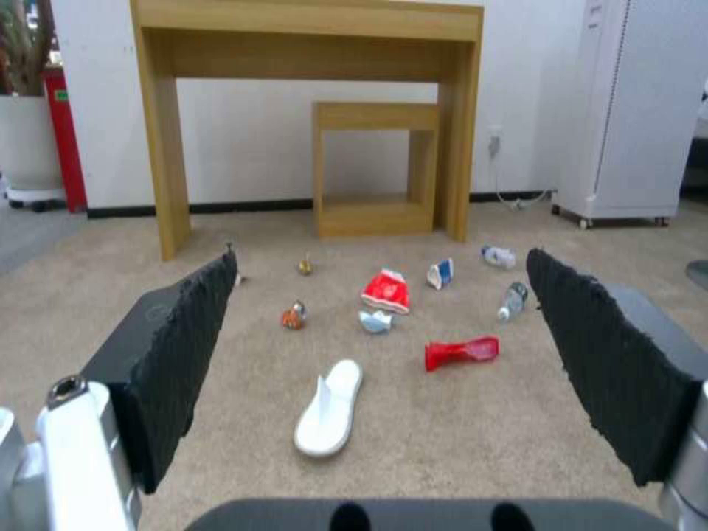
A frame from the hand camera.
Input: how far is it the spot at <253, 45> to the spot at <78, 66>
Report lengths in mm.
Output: ~927 mm
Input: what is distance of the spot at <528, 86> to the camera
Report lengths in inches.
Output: Somewhere near 86.9 in.
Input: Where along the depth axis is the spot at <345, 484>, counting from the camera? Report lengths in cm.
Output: Approximately 63.7 cm.
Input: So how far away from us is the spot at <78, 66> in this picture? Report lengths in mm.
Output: It's about 1748 mm away.
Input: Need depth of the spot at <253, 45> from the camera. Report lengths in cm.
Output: Around 162.0 cm.
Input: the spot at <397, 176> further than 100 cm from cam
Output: yes
